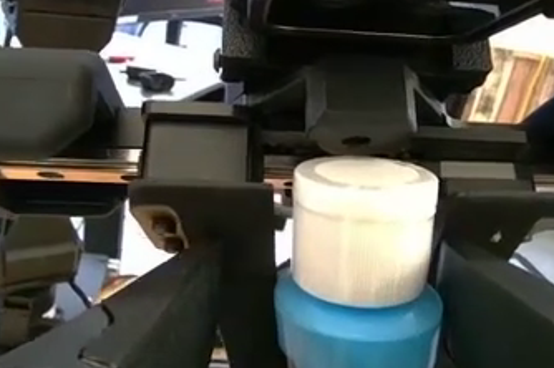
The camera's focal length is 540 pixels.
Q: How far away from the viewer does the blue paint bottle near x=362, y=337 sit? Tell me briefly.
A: I'd estimate 9 cm.
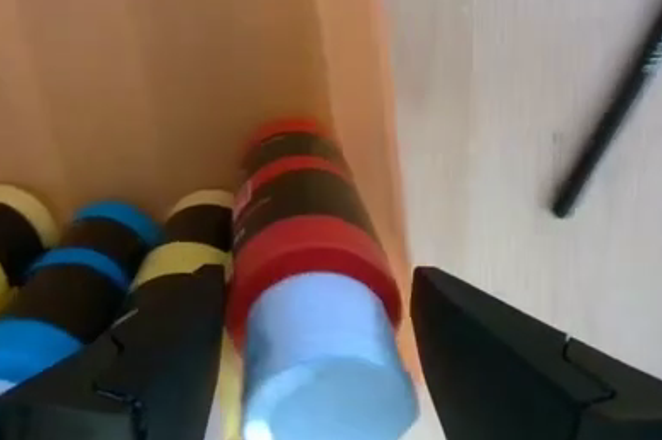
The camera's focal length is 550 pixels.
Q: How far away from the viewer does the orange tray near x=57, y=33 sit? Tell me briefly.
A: I'd estimate 16 cm.
